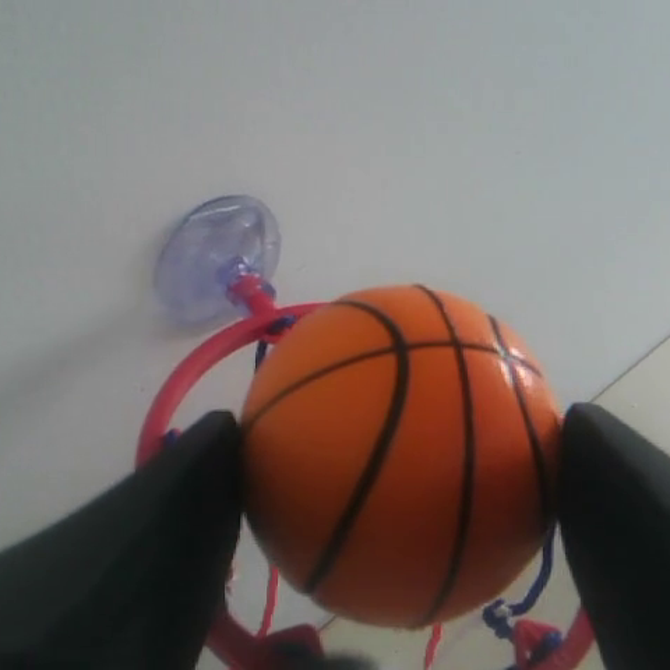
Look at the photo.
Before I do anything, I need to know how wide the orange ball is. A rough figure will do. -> around 50 mm
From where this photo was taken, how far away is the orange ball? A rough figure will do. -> around 101 mm
